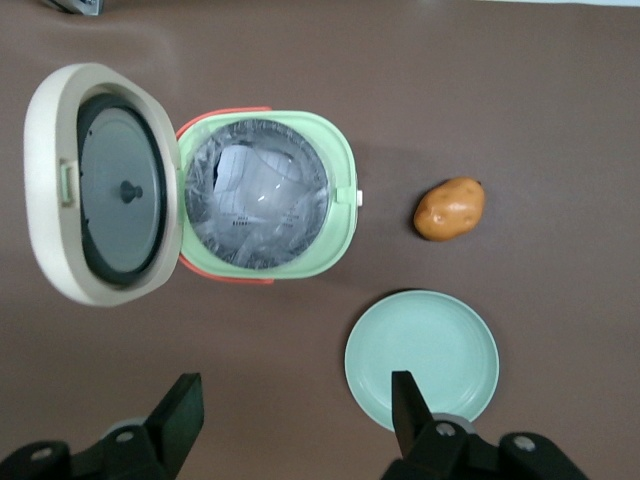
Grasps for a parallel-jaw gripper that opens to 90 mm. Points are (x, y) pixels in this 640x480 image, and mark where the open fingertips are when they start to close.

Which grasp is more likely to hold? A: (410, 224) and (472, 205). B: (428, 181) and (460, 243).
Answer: B

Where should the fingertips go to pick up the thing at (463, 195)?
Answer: [[432, 180], [465, 240]]

